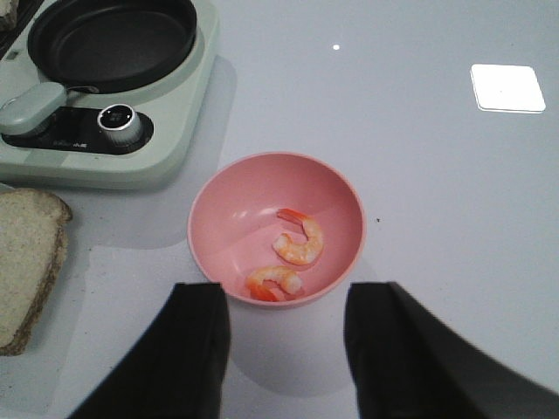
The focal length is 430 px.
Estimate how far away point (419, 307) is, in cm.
9.6
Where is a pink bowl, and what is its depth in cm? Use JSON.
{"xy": [236, 226], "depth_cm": 36.4}
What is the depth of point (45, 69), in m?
0.41
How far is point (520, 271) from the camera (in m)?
0.35
